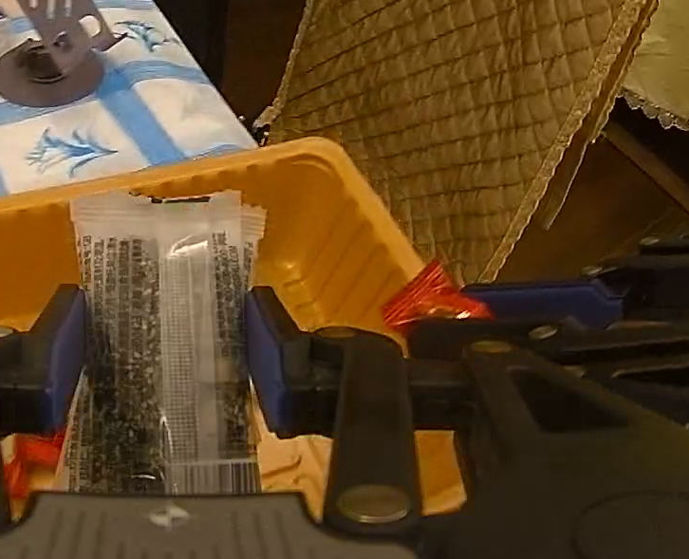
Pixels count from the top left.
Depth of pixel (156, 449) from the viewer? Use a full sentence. The distance from the camera to pixel (156, 449) is 0.14 metres.
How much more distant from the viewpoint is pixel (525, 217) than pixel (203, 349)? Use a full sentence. The extra depth of pixel (525, 217) over pixel (203, 349) is 0.64 metres.
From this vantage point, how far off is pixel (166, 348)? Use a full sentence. The camera sees pixel (166, 348) at a depth of 0.15 metres.
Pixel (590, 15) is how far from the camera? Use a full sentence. Measured from the camera, pixel (590, 15) is 0.63 metres away.
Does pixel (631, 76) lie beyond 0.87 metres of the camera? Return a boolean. true
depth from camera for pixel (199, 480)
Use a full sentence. The distance between the camera and pixel (199, 480) comes out to 0.14 metres.
